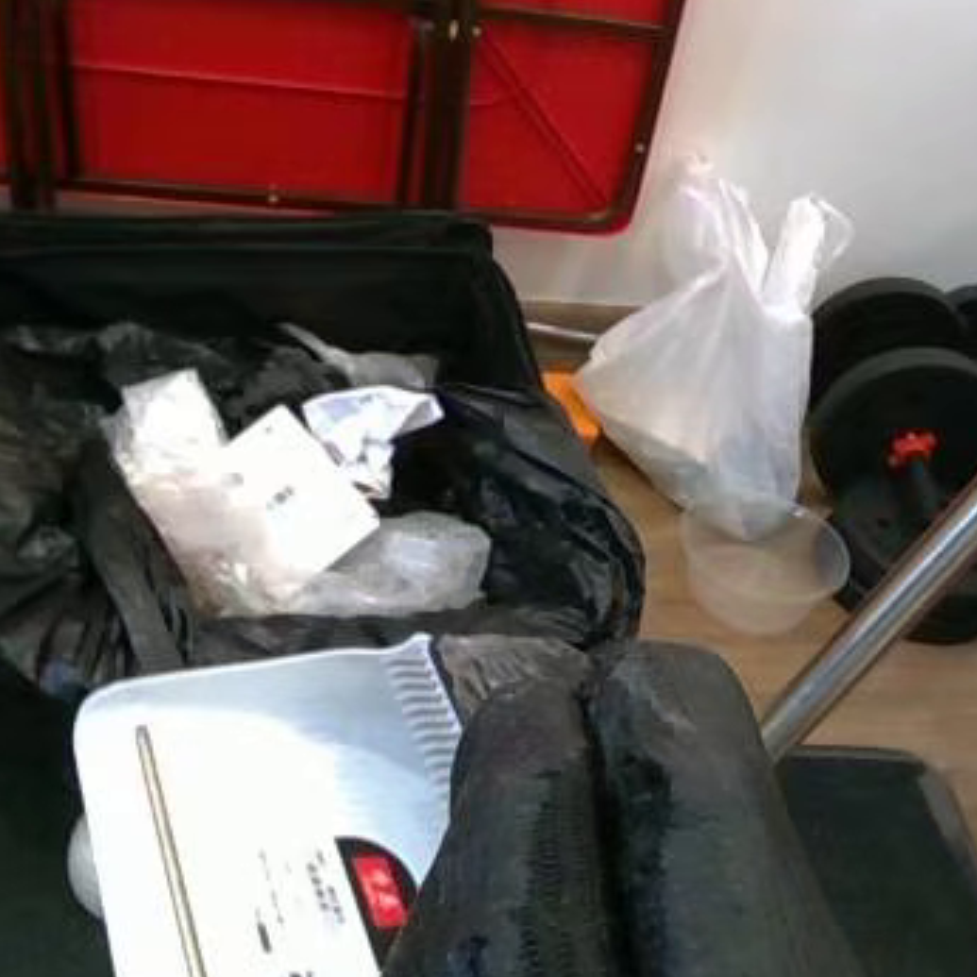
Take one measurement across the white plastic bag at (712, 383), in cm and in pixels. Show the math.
True span ≈ 34.8 cm
Endpoints: (660, 489), (804, 197)
Span in the image = √((804 - 660)² + (489 - 197)²) = 326 px
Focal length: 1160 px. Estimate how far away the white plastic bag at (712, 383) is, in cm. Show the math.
Depth = focal length × true span / span in the image = 1160 × 34.8 / 326 = 123.8 cm
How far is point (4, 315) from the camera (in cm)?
91.3
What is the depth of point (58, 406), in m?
0.900
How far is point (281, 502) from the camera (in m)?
0.878
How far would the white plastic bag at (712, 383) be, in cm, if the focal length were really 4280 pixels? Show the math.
Depth = focal length × true span / span in the image = 4280 × 34.8 / 326 = 456.9 cm
